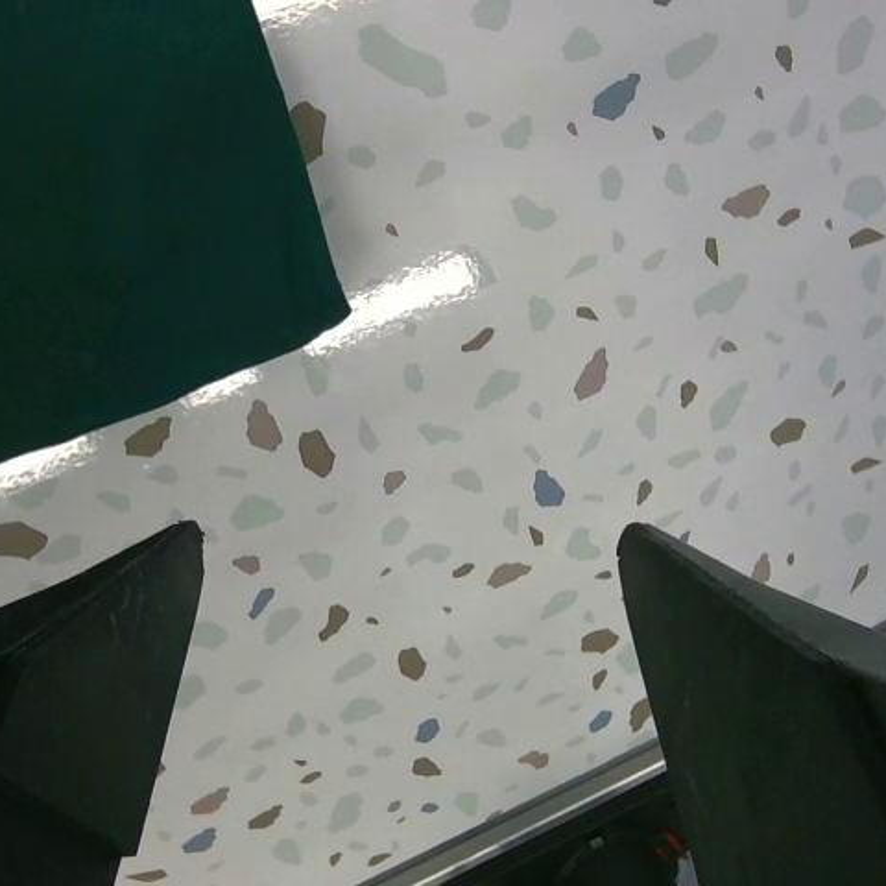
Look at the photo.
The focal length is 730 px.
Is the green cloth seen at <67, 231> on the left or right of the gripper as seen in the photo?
left

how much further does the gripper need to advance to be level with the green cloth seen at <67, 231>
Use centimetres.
11.2

